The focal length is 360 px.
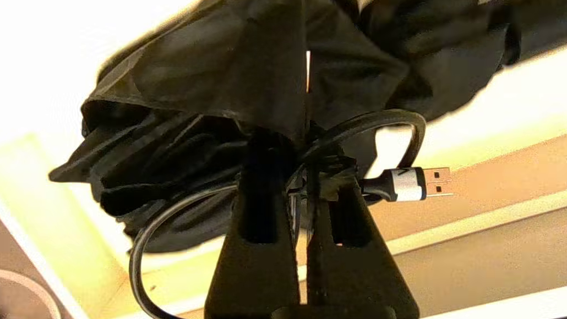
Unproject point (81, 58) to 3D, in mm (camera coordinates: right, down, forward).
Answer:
(-159, -80, 265)

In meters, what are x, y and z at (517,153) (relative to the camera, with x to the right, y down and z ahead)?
(0.175, -0.005, 0.277)

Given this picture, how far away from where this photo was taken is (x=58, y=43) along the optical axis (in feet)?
0.855

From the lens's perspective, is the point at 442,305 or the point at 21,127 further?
the point at 21,127

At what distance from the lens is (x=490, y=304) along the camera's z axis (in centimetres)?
19.9

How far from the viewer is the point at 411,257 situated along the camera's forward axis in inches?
10.04

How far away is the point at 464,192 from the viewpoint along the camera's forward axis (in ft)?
0.888

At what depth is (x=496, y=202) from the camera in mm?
253

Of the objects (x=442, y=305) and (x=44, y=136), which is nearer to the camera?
(x=442, y=305)

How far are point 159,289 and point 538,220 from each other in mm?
313

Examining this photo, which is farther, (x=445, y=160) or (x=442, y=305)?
(x=445, y=160)

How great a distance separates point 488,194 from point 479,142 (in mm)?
43

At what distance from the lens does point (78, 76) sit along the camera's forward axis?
0.895 ft

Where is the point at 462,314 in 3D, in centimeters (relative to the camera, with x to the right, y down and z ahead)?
(9.8, 8.5, 20.2)

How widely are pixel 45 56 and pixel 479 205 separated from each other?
347 mm

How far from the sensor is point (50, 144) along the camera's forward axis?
308mm

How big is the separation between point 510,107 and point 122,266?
39.0 centimetres

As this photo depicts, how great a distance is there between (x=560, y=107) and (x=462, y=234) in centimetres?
11.7

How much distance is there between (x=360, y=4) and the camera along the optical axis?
0.797 ft

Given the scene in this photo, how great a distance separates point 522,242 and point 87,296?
1.149 ft

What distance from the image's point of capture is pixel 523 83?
25.9 centimetres
